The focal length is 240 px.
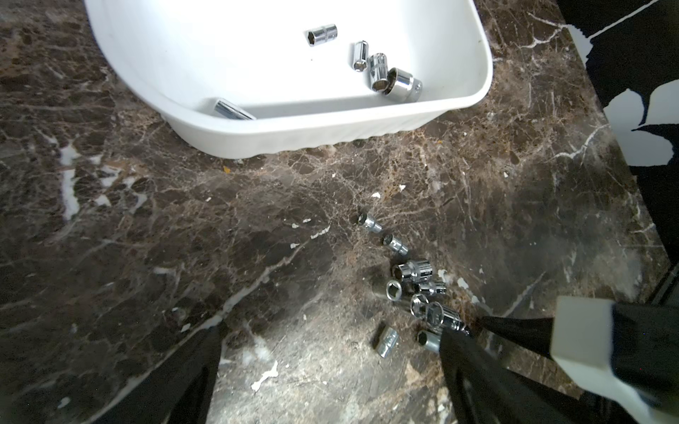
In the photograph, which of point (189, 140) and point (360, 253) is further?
point (360, 253)

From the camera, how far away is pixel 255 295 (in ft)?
0.497

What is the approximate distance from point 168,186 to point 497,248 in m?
0.292

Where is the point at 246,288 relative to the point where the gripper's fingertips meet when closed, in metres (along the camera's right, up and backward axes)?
(-0.056, 0.002, -0.055)

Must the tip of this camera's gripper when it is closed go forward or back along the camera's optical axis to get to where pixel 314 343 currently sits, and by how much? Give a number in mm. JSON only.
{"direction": "forward", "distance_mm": 64}

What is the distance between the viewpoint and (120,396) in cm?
11.9

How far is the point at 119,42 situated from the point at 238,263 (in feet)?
0.374

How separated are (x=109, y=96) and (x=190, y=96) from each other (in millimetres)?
44

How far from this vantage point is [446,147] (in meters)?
0.247

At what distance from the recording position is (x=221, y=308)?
0.143 meters

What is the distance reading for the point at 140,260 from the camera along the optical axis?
0.134 meters

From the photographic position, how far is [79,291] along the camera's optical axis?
0.399 ft

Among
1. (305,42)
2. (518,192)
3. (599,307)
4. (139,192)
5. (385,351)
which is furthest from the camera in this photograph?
(518,192)

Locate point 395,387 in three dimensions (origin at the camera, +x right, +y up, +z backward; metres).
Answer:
(0.045, -0.124, -0.174)

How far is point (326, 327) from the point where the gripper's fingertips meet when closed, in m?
0.074

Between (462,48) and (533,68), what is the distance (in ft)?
0.887

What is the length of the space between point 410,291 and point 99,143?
0.737 feet

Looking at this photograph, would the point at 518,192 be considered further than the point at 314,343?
Yes

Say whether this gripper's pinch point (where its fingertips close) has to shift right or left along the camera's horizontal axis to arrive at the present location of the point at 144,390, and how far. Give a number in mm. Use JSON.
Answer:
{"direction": "left", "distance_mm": 48}

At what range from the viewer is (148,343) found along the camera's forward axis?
127 mm

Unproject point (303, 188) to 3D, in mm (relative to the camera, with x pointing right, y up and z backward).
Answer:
(-23, 13, -178)

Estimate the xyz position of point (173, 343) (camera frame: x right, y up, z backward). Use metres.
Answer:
(-0.089, -0.071, -0.131)

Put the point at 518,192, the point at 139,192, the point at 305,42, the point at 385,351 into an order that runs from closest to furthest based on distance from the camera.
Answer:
the point at 139,192 < the point at 385,351 < the point at 305,42 < the point at 518,192

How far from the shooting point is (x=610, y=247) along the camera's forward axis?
1.070 feet

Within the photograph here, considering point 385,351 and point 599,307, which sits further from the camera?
point 385,351

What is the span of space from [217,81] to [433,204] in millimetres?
200

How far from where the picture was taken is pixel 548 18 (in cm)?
39.9
